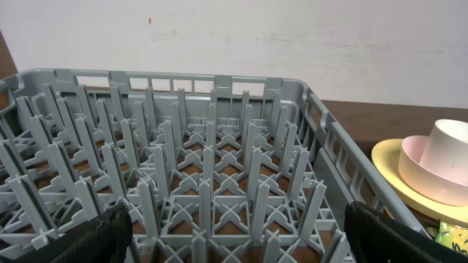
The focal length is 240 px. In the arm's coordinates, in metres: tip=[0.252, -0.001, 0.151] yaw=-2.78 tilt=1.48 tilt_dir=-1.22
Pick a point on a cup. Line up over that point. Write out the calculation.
Cup: at (444, 158)
Going straight down, the gripper lands: below the picture
Error right in the picture ≈ 0.283 m
Error up in the picture ≈ 0.182 m
Picture right, in the arm's axes = (cos(yaw), sin(yaw)) = (cos(-2.78), sin(-2.78)) = (-0.935, -0.354)
Picture up, in the arm's axes = (-sin(yaw), cos(yaw)) = (0.354, -0.935)
Move = error right × picture right + error up × picture up = 0.283 × (-0.935, -0.354) + 0.182 × (0.354, -0.935) = (-0.200, -0.270) m
Goal = tip + move = (0.252, -0.001) + (-0.200, -0.270) = (0.052, -0.271) m
Distance to move = √((-0.200)² + (-0.270)²) = 0.336 m
Lined up before moving (within 0.02 m)? 0.336 ≥ 0.02, so no
